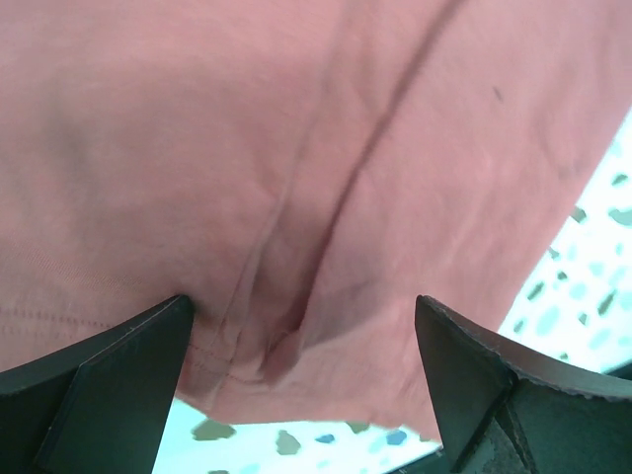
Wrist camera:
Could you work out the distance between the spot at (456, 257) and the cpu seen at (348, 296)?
No cpu in view, so I can't say.
